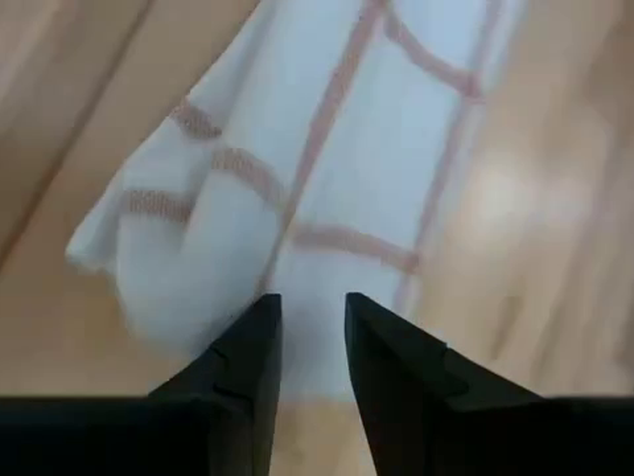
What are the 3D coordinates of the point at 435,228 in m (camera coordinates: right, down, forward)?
(0.051, -0.004, 0.190)

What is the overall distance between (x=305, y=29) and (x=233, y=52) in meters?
0.027

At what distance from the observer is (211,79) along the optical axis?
0.124m

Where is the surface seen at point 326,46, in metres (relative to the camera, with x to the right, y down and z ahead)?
(0.003, -0.064, 0.145)

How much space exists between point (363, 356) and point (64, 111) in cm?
9.6

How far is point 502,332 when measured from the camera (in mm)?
228

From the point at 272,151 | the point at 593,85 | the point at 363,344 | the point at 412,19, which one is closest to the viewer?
the point at 363,344

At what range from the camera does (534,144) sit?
0.229m

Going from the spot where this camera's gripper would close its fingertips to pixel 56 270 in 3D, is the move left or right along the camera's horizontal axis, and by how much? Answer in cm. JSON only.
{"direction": "left", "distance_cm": 6.9}

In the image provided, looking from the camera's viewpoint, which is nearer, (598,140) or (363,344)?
(363,344)

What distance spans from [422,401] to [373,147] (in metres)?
0.115

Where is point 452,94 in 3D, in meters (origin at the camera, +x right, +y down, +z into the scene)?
(0.057, -0.061, 0.189)

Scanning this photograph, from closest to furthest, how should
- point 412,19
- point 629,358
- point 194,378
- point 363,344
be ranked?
1. point 194,378
2. point 363,344
3. point 412,19
4. point 629,358

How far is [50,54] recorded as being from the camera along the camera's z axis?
102 millimetres

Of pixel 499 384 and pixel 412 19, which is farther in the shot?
pixel 412 19

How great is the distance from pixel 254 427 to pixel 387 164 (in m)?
0.130

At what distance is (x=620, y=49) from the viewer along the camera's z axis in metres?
0.272

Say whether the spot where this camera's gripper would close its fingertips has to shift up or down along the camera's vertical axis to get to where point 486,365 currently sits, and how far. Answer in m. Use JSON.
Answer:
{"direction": "down", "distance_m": 0.044}

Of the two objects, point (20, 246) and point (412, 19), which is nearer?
point (20, 246)

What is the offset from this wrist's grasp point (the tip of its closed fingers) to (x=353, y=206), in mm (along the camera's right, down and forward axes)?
(13, -32, 51)

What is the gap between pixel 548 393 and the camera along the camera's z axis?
262 millimetres

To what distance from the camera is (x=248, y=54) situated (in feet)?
0.425

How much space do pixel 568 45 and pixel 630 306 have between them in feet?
0.614

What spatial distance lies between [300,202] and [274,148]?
2.1 centimetres

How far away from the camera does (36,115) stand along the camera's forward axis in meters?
0.102

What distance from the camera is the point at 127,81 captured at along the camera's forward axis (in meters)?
0.113

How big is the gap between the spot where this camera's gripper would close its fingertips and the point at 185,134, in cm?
6.4
